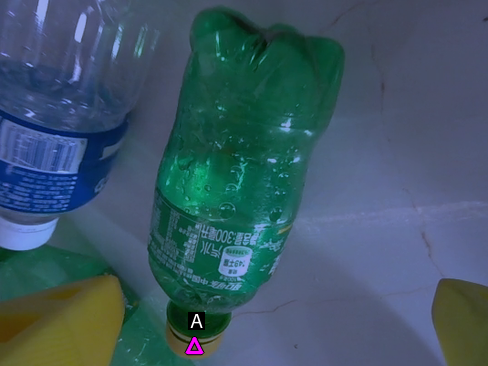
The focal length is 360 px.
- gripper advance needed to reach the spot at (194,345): 4.6cm
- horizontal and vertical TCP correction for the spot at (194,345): 4.0cm left / 8.1cm down
